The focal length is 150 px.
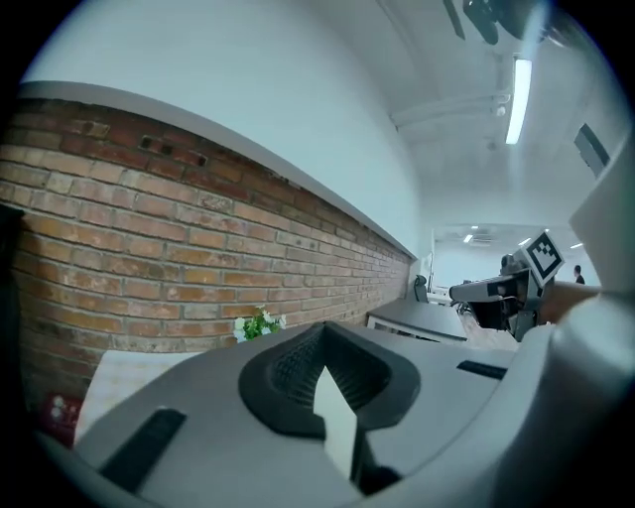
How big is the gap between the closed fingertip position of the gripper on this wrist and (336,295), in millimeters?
820

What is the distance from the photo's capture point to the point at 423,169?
2246mm

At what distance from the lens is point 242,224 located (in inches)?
18.98

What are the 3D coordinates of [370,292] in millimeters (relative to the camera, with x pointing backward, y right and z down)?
(-1255, 450, 354)

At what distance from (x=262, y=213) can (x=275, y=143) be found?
250 millimetres

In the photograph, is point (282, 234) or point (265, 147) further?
point (282, 234)

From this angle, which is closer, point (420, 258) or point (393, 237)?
point (393, 237)

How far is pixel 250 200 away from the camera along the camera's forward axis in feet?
1.624

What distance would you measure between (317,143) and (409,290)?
2.699 metres

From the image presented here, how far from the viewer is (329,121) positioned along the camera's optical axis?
0.553 m

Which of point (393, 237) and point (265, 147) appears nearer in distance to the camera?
point (265, 147)

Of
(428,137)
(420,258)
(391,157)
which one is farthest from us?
(420,258)

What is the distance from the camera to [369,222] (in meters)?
0.940

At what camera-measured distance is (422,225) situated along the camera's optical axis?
2427mm

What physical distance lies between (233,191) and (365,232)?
928mm

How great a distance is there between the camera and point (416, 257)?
2212mm

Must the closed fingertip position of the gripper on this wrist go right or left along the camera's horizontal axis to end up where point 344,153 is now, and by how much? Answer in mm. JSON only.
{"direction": "right", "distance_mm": 114}

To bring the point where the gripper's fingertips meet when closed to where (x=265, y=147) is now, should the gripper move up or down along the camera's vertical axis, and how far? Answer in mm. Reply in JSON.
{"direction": "up", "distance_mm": 358}

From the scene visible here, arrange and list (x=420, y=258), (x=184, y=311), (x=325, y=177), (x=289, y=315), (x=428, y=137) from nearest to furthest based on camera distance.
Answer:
(x=184, y=311) < (x=325, y=177) < (x=289, y=315) < (x=428, y=137) < (x=420, y=258)

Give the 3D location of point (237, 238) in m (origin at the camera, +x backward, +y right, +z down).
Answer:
(-0.473, -0.278, -0.046)

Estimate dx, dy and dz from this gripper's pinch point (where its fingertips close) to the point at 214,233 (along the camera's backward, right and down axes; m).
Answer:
(-0.308, -0.339, -0.112)

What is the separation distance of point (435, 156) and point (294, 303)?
2.924 meters

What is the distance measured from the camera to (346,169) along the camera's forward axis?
0.658 metres

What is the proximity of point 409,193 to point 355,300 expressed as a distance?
1486 mm

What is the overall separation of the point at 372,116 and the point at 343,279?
1.238 meters

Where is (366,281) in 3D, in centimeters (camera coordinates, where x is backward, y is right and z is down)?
(-117.8, 38.5, 23.9)

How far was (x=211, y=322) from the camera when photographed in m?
0.409
